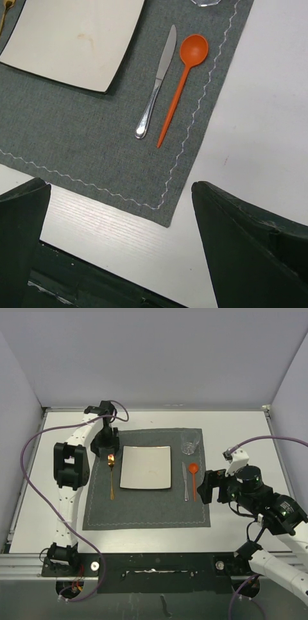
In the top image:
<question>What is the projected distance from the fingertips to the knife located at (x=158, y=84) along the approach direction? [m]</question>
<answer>About 0.245 meters.</answer>
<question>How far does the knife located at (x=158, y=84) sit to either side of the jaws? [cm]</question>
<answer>Right by 5.4 centimeters.</answer>
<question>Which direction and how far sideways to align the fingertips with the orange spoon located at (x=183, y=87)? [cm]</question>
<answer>Right by 9.0 centimeters.</answer>
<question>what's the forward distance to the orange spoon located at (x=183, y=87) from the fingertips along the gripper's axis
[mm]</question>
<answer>About 237 millimeters.</answer>
